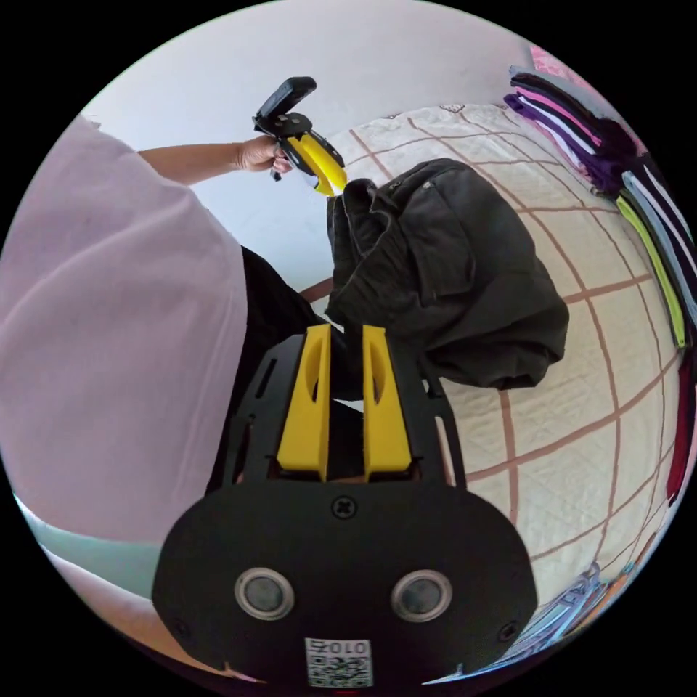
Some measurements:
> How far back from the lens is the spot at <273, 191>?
64.9 centimeters
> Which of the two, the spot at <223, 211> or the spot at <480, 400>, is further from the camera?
The spot at <223, 211>
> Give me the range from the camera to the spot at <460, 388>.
25.9 centimeters
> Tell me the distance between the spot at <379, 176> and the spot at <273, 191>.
52.8 centimeters
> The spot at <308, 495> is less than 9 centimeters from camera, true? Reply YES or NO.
YES
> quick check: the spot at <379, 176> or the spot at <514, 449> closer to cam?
The spot at <514, 449>
